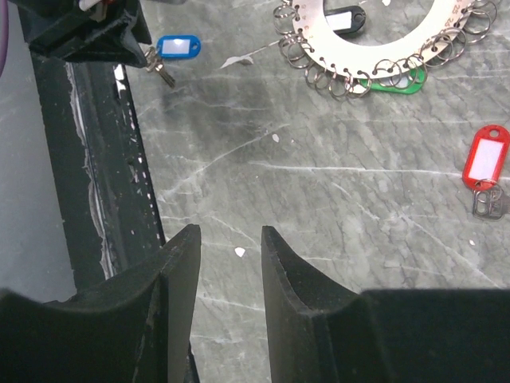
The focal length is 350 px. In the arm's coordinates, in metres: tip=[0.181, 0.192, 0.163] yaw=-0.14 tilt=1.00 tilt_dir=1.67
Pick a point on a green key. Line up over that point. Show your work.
Green key: pixel (394, 82)
Spot straight below the gripper: (300, 226)
Offset right in the picture ≈ 0.078 m
Offset up in the picture ≈ 0.114 m
Picture right, in the arm's axes = (cos(yaw), sin(yaw)) = (cos(-0.14), sin(-0.14)) = (0.990, -0.140)
Picture up, in the arm's axes = (-sin(yaw), cos(yaw)) = (0.140, 0.990)
Move = offset right * picture right + offset up * picture up = 0.078 * (0.990, -0.140) + 0.114 * (0.140, 0.990) = (0.093, 0.102) m
New position = tip + move = (0.181, 0.192) + (0.093, 0.102) = (0.274, 0.294) m
Length of the move = sqrt(0.093^2 + 0.102^2) = 0.138 m
Already lined up (within 0.02 m)? 0.138 >= 0.02, so no
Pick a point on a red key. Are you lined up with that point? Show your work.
Red key: pixel (486, 155)
Spot straight below the gripper: (300, 226)
Offset right in the picture ≈ 0.137 m
Offset up in the picture ≈ 0.052 m
Picture right, in the arm's axes = (cos(yaw), sin(yaw)) = (cos(-0.14), sin(-0.14)) = (0.990, -0.140)
Picture up, in the arm's axes = (-sin(yaw), cos(yaw)) = (0.140, 0.990)
Move = offset right * picture right + offset up * picture up = 0.137 * (0.990, -0.140) + 0.052 * (0.140, 0.990) = (0.143, 0.032) m
New position = tip + move = (0.181, 0.192) + (0.143, 0.032) = (0.324, 0.224) m
Length of the move = sqrt(0.143^2 + 0.032^2) = 0.147 m
Lined up (within 0.02 m)? 0.147 >= 0.02, so no
